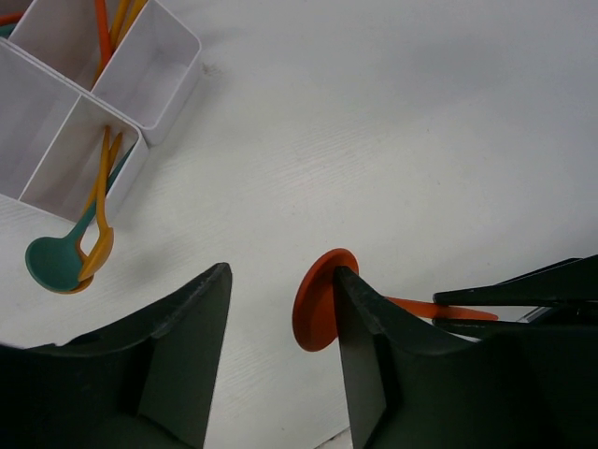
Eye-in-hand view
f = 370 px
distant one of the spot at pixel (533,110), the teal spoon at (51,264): spot at pixel (533,110)
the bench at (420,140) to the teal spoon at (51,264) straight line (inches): 16
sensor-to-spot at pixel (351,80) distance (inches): 17
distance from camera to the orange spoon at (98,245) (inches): 10
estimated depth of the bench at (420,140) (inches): 18
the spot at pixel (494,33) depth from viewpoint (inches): 19
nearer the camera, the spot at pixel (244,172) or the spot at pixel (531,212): spot at pixel (244,172)
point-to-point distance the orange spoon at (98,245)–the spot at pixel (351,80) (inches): 13
